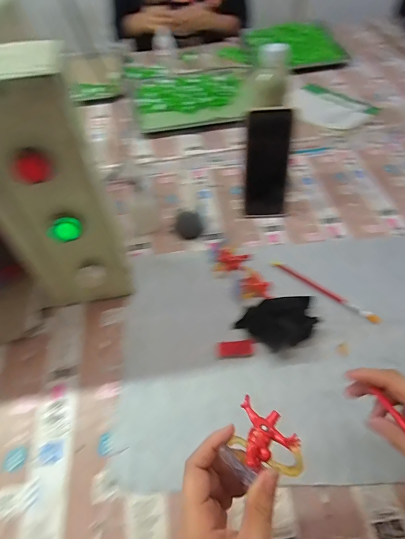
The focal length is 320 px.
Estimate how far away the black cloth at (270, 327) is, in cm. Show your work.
Edge pixels: (232, 327), (310, 302)
True size across the line of sight ≈ 10.0 cm
Apparent size = sqrt((310 - 232)^2 + (327 - 302)^2) = 82 px
Distance = focal length * true size / apparent size = 320 * 10.0 / 82 = 39.0 cm
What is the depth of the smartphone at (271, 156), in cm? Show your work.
Edge pixels: (270, 108), (265, 216)
True size across the line of sight ≈ 16.5 cm
Apparent size = sqrt((270 - 265)^2 + (216 - 108)^2) = 108 px
Distance = focal length * true size / apparent size = 320 * 16.5 / 108 = 48.9 cm
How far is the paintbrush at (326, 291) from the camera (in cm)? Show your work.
Edge pixels: (276, 262), (380, 322)
True size across the line of sight ≈ 16.4 cm
Apparent size = sqrt((380 - 276)^2 + (322 - 262)^2) = 120 px
Distance = focal length * true size / apparent size = 320 * 16.4 / 120 = 43.7 cm
